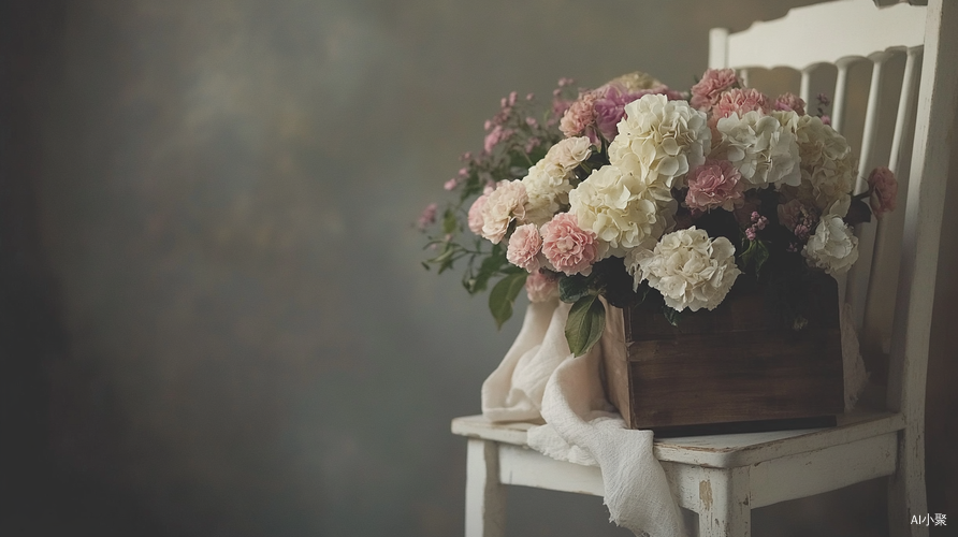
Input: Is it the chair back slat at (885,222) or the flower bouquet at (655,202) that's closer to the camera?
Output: It's the flower bouquet.
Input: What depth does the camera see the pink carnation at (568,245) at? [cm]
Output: 106.6cm from the camera.
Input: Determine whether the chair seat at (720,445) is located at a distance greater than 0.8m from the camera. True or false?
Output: true
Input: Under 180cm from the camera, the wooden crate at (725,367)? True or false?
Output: true
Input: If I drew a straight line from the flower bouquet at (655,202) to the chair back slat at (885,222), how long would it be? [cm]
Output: Around 36.6cm.
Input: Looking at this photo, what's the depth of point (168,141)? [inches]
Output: 67.1in from the camera.
